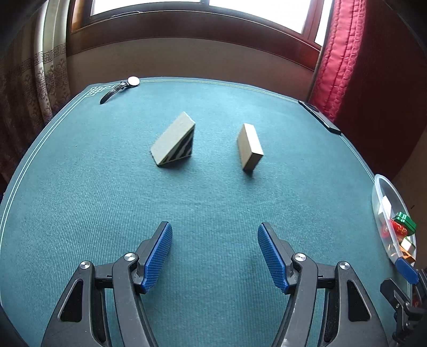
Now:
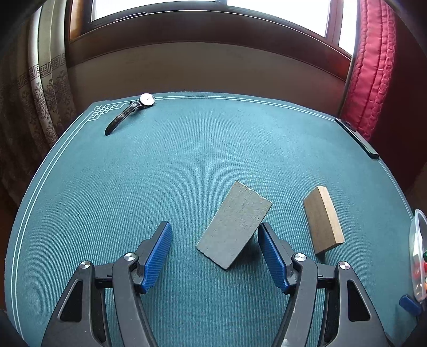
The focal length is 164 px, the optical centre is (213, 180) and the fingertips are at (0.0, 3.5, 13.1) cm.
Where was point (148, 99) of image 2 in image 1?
[134, 80]
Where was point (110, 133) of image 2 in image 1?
[105, 102]
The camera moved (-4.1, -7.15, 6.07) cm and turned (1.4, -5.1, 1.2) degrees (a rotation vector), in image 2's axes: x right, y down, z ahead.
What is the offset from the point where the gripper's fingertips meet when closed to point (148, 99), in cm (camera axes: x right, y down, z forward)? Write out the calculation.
In image 1: (134, 80)
Lens distortion: too large to triangulate
Estimated depth ≈ 26.4 cm
Right of the camera ≈ -12.3 cm
Down from the camera ≈ -15.2 cm
Offset = (right, down, depth) - fingertips = (-12.3, -15.2, 26.4) - (0.0, 3.5, 13.1) = (-12.3, -18.7, 13.3) cm
Is that point where the fingertips would close? no
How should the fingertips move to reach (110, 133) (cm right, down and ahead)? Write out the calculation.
In image 1: (105, 102)
Lens distortion: too large to triangulate
Estimated depth ≈ 20.9 cm
Right of the camera ≈ -15.8 cm
Down from the camera ≈ -7.3 cm
Offset = (right, down, depth) - fingertips = (-15.8, -7.3, 20.9) - (0.0, 3.5, 13.1) = (-15.8, -10.8, 7.8) cm
Is that point where the fingertips would close? no
